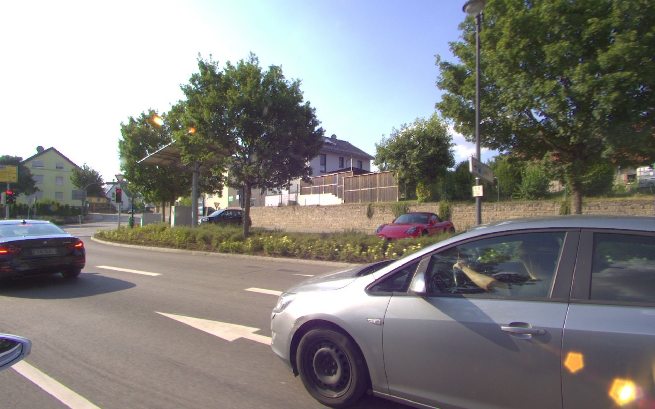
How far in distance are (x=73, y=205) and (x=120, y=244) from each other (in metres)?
49.2

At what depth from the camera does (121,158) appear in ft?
64.6

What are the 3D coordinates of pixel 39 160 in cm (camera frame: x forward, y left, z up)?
(6099, 5249, 876)

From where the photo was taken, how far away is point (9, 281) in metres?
7.68

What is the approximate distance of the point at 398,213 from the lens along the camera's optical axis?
24.4 meters

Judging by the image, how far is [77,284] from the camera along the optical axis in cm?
726

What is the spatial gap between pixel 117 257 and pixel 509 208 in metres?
19.0

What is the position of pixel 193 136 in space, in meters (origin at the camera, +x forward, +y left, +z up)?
(14.70, 5.88, 3.13)

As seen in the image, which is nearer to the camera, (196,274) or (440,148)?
(196,274)

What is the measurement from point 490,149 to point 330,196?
73.8ft

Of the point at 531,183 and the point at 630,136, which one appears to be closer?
the point at 630,136

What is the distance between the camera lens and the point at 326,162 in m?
42.0

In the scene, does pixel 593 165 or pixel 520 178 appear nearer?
pixel 593 165

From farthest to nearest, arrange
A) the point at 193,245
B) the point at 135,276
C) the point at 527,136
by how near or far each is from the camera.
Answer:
the point at 193,245
the point at 527,136
the point at 135,276

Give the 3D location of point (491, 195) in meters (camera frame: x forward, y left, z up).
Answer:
(21.16, -10.31, 0.96)

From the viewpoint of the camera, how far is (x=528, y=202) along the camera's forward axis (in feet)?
59.9

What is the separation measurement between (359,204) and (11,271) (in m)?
23.1

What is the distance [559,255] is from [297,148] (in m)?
11.2

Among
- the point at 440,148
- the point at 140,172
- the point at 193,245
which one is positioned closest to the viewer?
the point at 193,245

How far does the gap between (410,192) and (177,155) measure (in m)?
20.0

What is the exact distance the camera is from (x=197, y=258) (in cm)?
1154

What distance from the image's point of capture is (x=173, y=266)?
9.75m

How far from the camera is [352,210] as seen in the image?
91.9 feet
